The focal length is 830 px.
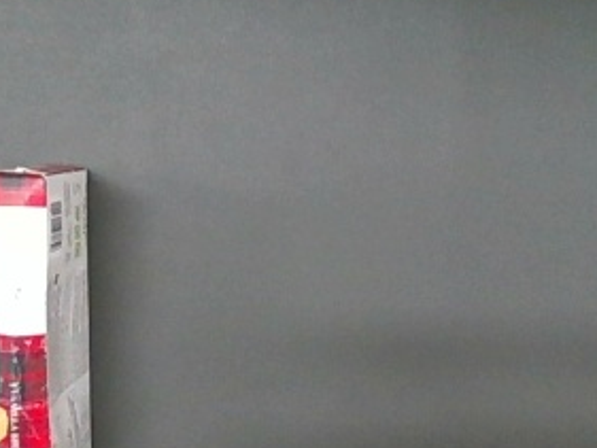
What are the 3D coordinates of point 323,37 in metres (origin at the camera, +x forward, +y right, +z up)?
(0.537, 0.016, 0.116)

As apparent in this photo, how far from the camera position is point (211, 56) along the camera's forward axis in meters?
0.537

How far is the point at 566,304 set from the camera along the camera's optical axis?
1.815ft

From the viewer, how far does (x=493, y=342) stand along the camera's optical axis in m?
0.554

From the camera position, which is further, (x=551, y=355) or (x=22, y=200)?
(x=551, y=355)

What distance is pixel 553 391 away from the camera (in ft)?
1.829

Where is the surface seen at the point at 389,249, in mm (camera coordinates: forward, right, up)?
(548, 60, -18)

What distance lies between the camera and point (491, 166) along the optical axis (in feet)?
1.788

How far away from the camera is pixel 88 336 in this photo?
21.42 inches

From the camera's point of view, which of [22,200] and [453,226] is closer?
[22,200]

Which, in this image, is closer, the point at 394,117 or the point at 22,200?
the point at 22,200

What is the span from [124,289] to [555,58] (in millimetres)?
316

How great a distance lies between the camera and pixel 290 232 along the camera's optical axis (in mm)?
547

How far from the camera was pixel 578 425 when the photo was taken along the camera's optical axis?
56.0 cm

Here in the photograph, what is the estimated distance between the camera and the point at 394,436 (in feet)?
1.831

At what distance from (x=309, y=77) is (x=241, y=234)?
110 millimetres

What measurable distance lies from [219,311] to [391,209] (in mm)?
132

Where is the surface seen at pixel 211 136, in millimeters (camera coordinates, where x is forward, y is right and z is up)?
(541, -56, 55)

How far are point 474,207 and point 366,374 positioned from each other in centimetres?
13.3

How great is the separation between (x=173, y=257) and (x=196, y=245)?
0.018 m

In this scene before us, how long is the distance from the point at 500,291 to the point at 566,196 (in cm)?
7.5
